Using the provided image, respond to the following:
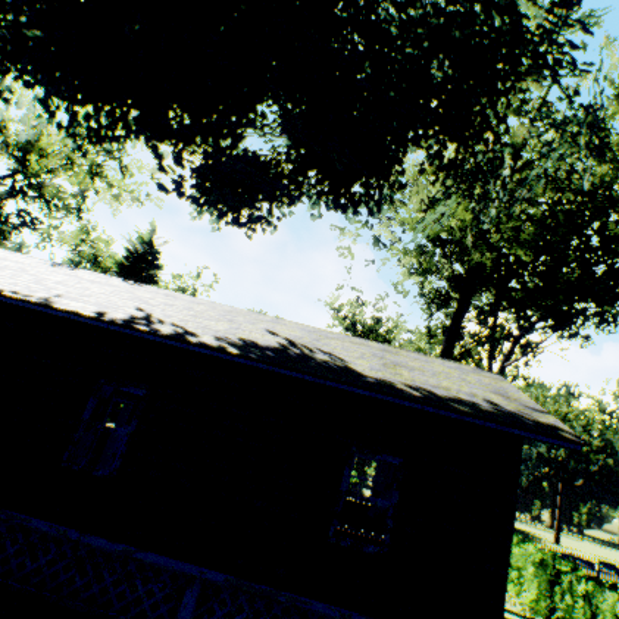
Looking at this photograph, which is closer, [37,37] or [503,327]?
[37,37]

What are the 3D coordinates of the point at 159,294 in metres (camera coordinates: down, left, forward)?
(-0.51, 4.21, 14.21)

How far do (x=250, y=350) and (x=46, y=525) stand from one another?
4.49 m

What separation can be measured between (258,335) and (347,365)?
2.29 m

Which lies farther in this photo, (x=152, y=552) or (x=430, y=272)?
(x=430, y=272)

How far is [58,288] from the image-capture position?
36.0 ft

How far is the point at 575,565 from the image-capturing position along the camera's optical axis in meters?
16.3

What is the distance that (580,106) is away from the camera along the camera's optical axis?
1152cm

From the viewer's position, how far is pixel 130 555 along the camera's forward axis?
874 cm

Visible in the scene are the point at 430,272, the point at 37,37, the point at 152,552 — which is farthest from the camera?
the point at 430,272

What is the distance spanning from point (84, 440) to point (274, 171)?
28.5 feet

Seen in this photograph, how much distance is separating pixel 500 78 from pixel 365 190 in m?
4.81

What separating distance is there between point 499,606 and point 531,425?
305 cm

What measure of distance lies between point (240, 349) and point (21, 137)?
36.6 feet

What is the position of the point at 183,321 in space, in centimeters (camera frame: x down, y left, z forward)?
(19, 259, 1040)

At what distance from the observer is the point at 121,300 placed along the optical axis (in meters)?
11.4

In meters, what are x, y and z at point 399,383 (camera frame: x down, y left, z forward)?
(1.35, -1.73, 8.85)

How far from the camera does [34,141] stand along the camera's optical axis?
3009 cm

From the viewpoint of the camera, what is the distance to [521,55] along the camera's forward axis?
10.5 metres

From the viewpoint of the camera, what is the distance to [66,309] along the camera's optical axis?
8845 mm

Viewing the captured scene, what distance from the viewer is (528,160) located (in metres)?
22.1

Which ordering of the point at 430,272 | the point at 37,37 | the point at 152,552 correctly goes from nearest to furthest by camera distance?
the point at 152,552 < the point at 37,37 < the point at 430,272
